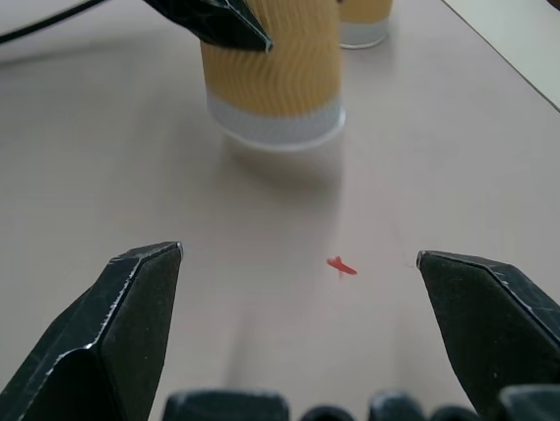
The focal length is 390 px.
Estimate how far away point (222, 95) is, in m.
0.192
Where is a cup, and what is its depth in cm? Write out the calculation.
Pixel: (275, 99)
Opposite edges: (204, 79), (341, 72)
Span in the image = sqrt((341 - 204)**2 + (79 - 72)**2) = 137 px
Actual span ~ 6.8 cm
Distance from the camera = focal length * actual span / span in the image = 390 * 6.8 / 137 = 19.4 cm
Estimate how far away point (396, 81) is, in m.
0.283
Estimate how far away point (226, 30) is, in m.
0.152
